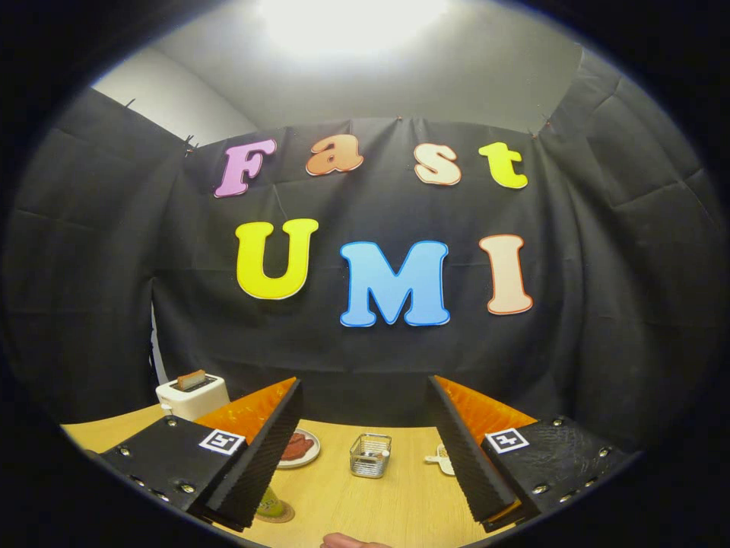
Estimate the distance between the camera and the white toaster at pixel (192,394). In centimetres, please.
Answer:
43.9 cm
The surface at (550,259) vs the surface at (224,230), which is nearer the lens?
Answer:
The surface at (550,259)
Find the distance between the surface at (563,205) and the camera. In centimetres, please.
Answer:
70.4 cm
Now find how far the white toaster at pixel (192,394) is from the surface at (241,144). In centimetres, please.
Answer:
124.0 cm
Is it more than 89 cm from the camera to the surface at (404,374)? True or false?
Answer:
False
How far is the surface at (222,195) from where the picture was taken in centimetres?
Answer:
91.2 cm
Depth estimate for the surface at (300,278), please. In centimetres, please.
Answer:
78.0 cm
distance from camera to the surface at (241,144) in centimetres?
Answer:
98.2 cm
